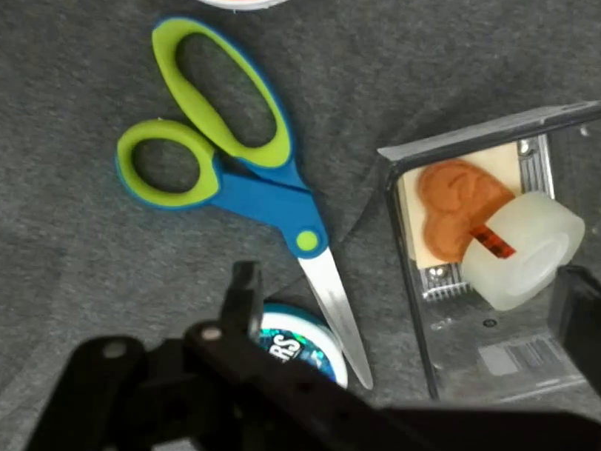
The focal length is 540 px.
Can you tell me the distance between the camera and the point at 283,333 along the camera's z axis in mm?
268

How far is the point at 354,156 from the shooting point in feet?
0.863

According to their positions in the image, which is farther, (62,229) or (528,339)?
(62,229)

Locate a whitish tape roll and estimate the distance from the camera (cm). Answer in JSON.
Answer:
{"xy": [526, 249], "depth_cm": 22.8}

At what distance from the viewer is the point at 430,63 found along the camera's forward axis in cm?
24.9

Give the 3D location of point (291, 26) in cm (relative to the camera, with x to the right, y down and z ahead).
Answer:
(-0.4, -8.9, 24.4)

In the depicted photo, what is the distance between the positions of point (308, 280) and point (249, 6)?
0.132m

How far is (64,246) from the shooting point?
10.84 inches

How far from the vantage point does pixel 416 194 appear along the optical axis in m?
0.246

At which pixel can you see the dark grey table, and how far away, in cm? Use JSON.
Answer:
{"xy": [36, 209], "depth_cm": 26.9}

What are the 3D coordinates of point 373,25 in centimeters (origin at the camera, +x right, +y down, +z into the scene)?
(3.3, -9.0, 24.4)

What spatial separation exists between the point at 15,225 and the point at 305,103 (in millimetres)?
155

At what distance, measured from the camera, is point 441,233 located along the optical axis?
0.806ft

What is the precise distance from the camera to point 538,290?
244mm

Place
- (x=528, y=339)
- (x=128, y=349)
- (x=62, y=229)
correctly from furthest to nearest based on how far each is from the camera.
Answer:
(x=62, y=229) → (x=528, y=339) → (x=128, y=349)

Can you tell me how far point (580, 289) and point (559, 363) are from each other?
93 mm

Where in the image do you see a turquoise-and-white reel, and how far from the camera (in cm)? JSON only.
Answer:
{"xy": [303, 344], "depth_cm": 27.0}

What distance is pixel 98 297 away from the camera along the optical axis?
0.283m

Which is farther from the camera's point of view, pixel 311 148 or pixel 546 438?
pixel 311 148

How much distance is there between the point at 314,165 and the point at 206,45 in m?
0.074
